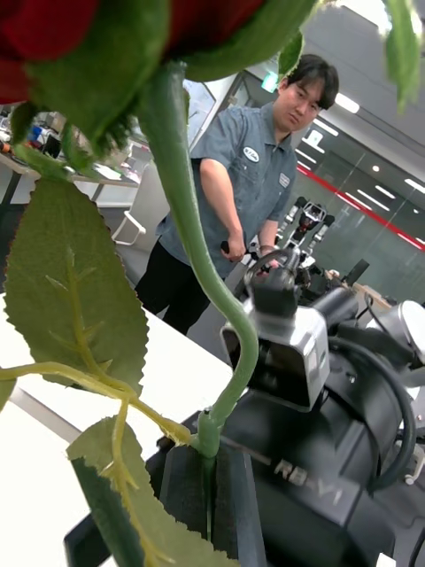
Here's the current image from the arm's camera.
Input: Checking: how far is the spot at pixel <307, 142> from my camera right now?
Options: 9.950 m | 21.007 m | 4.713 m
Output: 4.713 m
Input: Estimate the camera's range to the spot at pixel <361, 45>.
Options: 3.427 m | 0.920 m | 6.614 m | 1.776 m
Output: 3.427 m
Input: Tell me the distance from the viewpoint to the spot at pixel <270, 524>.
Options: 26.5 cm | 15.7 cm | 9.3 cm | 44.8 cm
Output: 15.7 cm
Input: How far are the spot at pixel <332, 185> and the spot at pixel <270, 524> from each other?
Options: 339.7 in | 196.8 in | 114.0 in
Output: 196.8 in
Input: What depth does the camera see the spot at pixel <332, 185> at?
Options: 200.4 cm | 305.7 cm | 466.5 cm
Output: 466.5 cm
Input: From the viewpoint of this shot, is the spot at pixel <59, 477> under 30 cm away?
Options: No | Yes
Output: No
